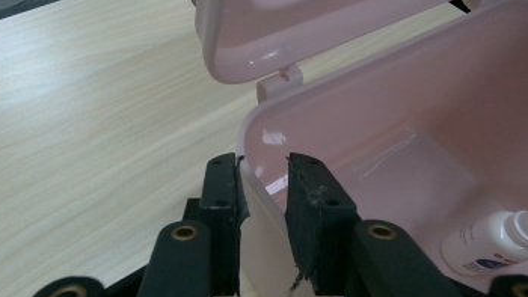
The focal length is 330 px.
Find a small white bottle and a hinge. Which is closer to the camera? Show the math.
Small white bottle: pixel (504, 238), depth: about 19.0 cm
Hinge: pixel (287, 80), depth: about 12.5 cm
Comparison: 12.5 < 19.0
Answer: hinge
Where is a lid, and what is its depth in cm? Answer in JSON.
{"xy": [273, 18], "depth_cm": 10.3}
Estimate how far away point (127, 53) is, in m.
0.32
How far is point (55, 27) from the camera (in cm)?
32.5
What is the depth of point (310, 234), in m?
0.08
